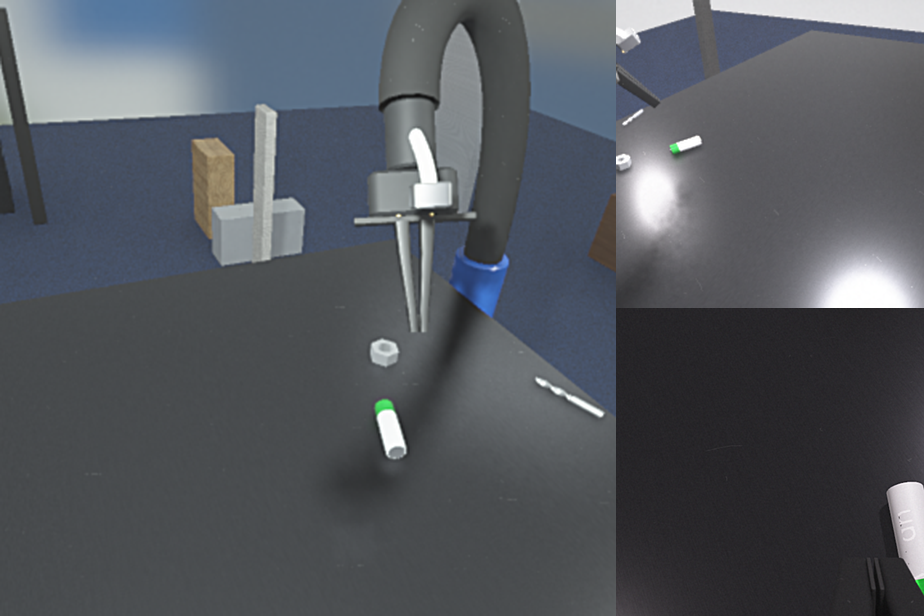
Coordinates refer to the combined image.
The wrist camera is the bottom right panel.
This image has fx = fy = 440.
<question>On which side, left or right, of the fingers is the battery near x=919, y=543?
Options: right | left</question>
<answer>right</answer>
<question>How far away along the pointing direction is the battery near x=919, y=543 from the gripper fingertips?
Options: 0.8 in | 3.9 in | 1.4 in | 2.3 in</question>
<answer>3.9 in</answer>
